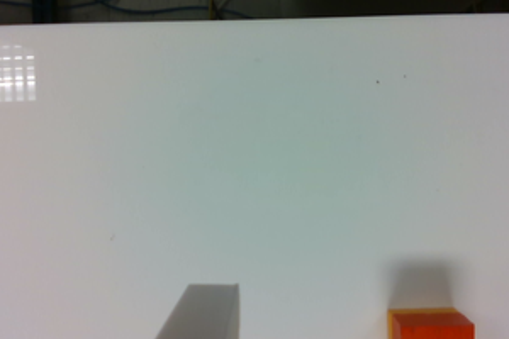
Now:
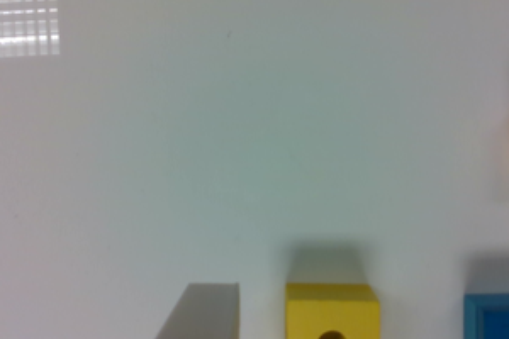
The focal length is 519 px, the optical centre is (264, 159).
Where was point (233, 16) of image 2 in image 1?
[114, 221]
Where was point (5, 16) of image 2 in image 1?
out of view
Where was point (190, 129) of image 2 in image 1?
[72, 329]
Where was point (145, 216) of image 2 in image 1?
out of view
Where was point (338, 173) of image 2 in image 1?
out of view
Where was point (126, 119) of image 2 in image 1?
[10, 319]
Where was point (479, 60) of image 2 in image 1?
[349, 265]
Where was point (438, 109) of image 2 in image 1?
[312, 311]
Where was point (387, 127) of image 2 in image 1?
[264, 328]
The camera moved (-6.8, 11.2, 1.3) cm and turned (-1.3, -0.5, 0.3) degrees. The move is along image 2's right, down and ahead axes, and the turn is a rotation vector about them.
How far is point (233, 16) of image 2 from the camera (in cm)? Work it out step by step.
In image 1: (114, 221)
Lens distortion: small
Without the rotation = (114, 221) rotated by (1.3, 0.5, -0.3) degrees = (120, 210)
Parallax in y = 210 - 16 = 194 px
Pixels from centre = 210 - 159 = 51 px
Depth = (focal length * move down - pixels from centre * move ahead) / parallax = (519 * 11.2 - 51 * 1.3) / 194 = (5812.8 - 66.3) / 194 = 5746.5 / 194 = 29.6 cm
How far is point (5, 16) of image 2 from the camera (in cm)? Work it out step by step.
In image 1: out of view, so can't triangulate
Depth by eye ≈ 30.0 cm
